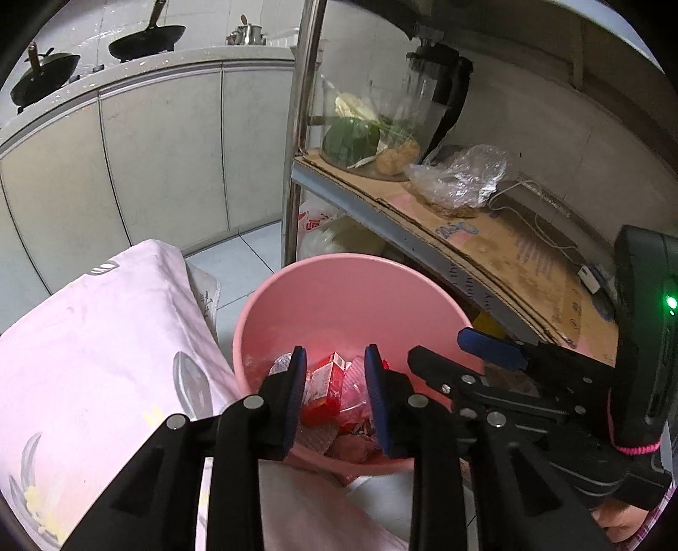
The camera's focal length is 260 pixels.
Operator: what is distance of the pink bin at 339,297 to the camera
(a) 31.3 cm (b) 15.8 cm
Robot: a
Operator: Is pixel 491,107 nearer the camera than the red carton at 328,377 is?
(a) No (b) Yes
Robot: a
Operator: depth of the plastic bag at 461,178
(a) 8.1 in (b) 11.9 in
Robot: b
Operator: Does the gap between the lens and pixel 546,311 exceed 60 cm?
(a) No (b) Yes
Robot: a
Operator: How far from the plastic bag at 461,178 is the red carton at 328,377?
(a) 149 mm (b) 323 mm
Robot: b
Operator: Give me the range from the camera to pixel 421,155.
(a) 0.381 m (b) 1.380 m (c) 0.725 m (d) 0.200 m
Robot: a
